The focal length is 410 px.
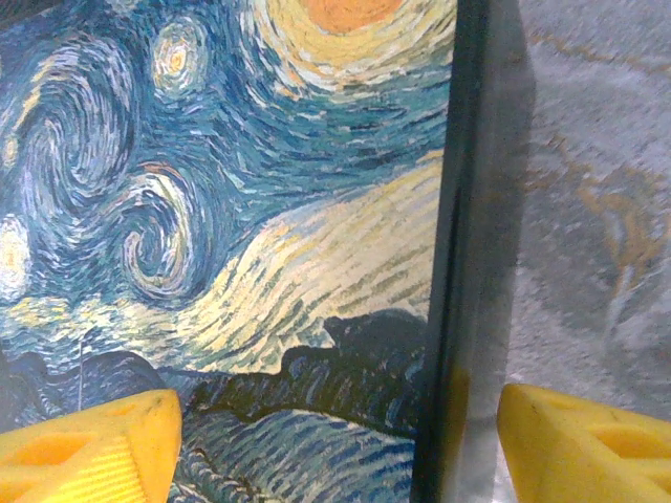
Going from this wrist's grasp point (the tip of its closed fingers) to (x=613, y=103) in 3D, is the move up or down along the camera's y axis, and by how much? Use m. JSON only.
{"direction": "up", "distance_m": 0.073}

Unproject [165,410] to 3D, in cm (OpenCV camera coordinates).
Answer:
(-3.7, 3.4, 8.6)

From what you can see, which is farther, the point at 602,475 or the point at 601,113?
the point at 601,113

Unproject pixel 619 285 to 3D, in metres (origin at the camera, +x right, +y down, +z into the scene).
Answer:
(0.071, 0.009, 0.102)

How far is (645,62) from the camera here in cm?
10.1

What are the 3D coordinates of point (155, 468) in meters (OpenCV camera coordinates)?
(-0.037, 0.044, 0.082)

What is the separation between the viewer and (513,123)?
4.33 inches

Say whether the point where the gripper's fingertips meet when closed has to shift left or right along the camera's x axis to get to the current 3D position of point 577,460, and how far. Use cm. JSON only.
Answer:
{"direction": "right", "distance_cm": 3.8}

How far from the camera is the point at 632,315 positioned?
10.1 cm

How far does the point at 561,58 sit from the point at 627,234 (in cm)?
4.9

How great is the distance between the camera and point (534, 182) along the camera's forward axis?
10.9cm

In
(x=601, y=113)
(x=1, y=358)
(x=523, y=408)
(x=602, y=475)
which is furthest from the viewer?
(x=1, y=358)

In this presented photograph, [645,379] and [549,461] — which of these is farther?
[645,379]

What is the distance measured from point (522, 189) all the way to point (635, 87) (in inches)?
1.42

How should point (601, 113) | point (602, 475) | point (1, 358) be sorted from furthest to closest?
1. point (1, 358)
2. point (601, 113)
3. point (602, 475)

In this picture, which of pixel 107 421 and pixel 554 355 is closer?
pixel 107 421

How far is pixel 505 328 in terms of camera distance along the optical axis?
11.1 centimetres

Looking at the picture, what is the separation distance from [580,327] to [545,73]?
0.221ft

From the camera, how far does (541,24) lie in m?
0.108

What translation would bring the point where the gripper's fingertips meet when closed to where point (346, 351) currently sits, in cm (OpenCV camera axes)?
(0.1, -1.1, 0.9)

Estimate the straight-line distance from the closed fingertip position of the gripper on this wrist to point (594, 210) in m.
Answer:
0.080

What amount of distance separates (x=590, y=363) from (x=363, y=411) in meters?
0.060

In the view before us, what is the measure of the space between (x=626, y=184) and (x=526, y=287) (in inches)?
1.38

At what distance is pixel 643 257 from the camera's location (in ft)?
0.329

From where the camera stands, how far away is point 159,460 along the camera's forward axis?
8.4 cm

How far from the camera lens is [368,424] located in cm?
10.0
